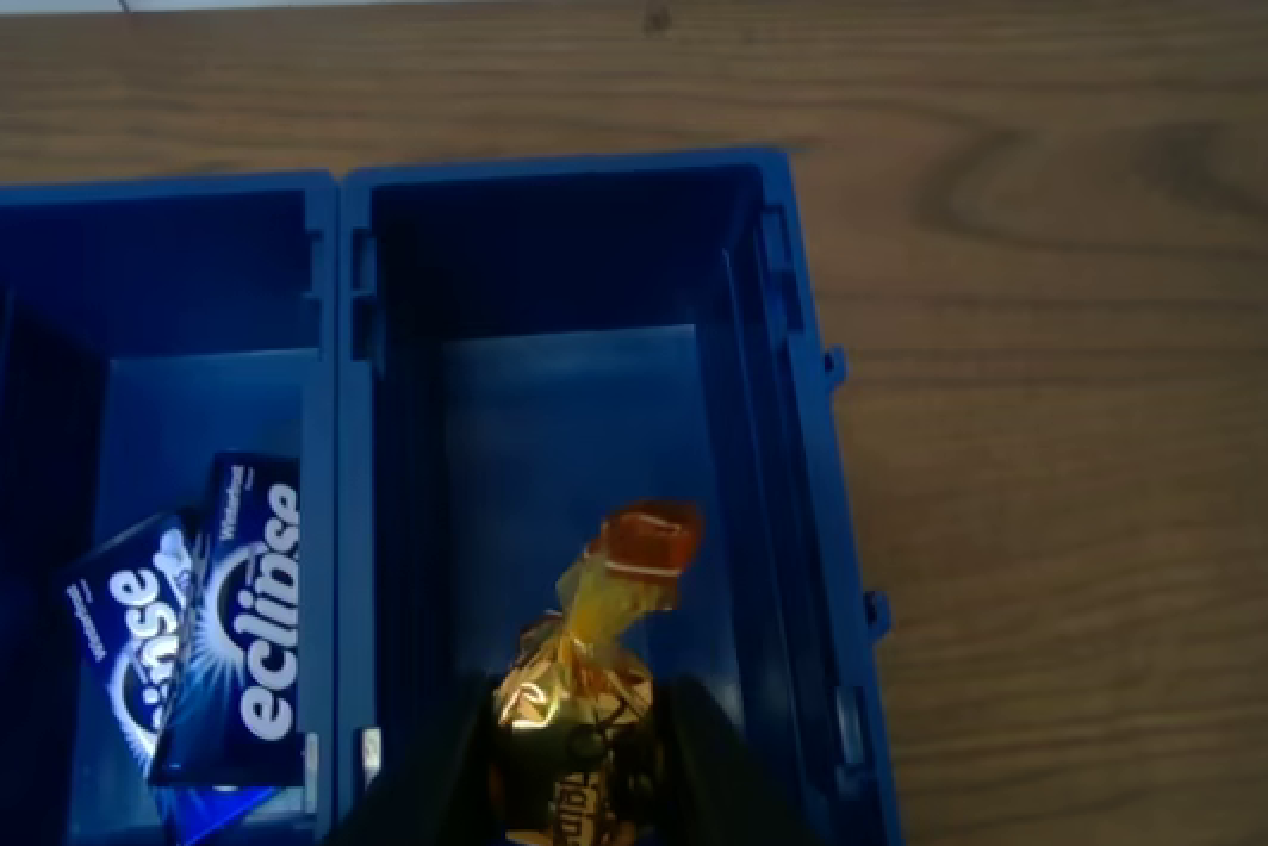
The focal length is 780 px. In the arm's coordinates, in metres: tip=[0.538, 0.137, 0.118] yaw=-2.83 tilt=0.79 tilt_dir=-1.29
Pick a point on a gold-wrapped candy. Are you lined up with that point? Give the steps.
Gold-wrapped candy: pixel (585, 694)
Where the gripper would land if lowered straight down: (594, 676)
Error right in the image: about -0.002 m
Error up in the image: about -0.002 m
Image right, in the arm's axes = (cos(yaw), sin(yaw)) = (cos(-2.83), sin(-2.83)) = (-0.952, -0.307)
Image up, in the arm's axes = (-sin(yaw), cos(yaw)) = (0.307, -0.952)
Move = error right * image right + error up * image up = -0.002 * (-0.952, -0.307) + (-0.002) * (0.307, -0.952) = (0.001, 0.003) m
Goal = tip + move = (0.538, 0.137) + (0.001, 0.003) = (0.539, 0.140) m
Length of the move = sqrt(0.001^2 + 0.003^2) = 0.003 m
Lined up (within 0.02 m)? 0.003 < 0.02, so yes
